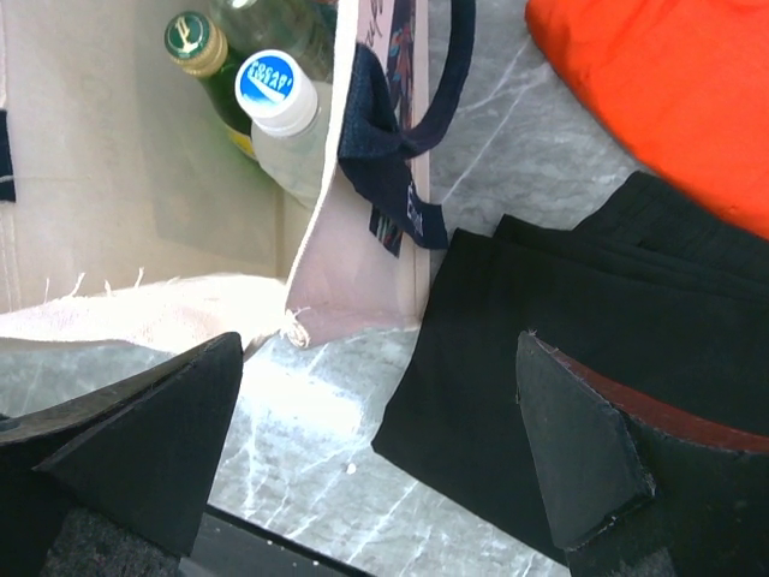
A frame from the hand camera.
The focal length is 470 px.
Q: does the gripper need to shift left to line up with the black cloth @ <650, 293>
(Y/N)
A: N
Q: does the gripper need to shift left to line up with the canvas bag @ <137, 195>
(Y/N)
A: Y
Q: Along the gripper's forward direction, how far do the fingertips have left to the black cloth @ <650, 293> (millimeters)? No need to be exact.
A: Around 121 mm to go.
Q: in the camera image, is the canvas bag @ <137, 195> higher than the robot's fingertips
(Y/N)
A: Y.
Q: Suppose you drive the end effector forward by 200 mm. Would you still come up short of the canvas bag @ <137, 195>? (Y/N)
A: N
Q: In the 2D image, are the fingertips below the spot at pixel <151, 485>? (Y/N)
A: N.
